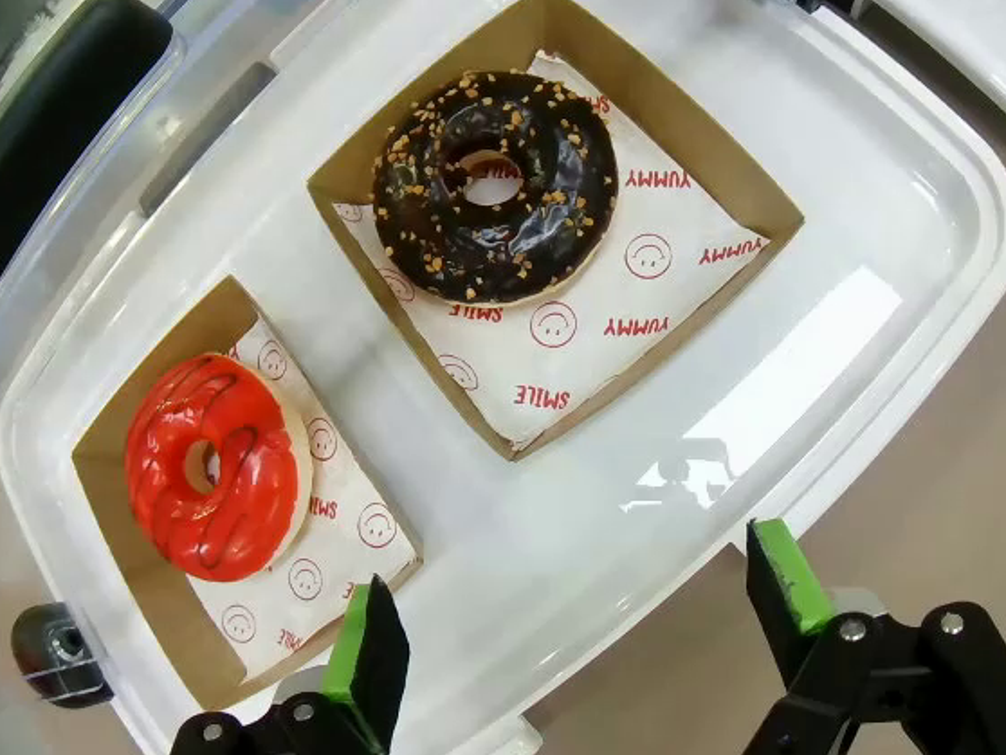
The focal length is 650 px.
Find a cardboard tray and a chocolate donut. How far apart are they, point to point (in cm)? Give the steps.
Cardboard tray: at (545, 20), depth ~ 24.6 cm
Chocolate donut: at (460, 249), depth ~ 22.7 cm
Offset in the image plane ~ 10.5 cm
Depth offset = 24.6 - 22.7 = 1.9 cm
Straight-line distance = sqrt(offset in the image plane**2 + depth offset**2) = sqrt(10.5**2 + 1.9**2) = 10.7 cm
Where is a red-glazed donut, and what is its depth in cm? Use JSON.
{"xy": [224, 534], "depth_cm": 23.9}
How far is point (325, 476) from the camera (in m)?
0.25
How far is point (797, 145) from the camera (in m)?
0.23
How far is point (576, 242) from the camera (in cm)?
22.6
